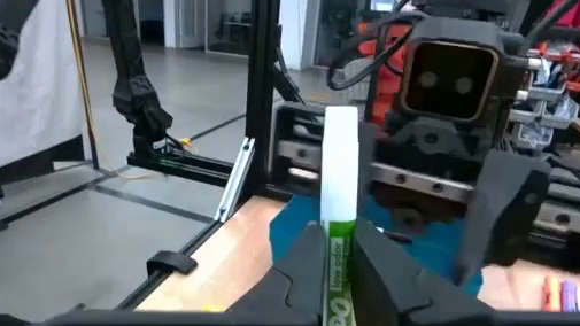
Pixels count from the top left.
(1) Camera distance of the surface at (95, 219)?
Solution: It's roughly 80 inches from the lens.
(2) Please tell me whether the surface at (464, 8) or the surface at (47, 70) is farther from the camera.
Solution: The surface at (47, 70) lies farther out.
(3) Is the camera more than 20 inches away from the surface at (425, 211)?
Solution: no
(4) How far from the camera would you say the surface at (492, 288) is?
Solution: Roughly 19 inches from the viewpoint.
(5) How far does the surface at (115, 216) lie from the point of view of this shot?
Solution: Around 81 inches.
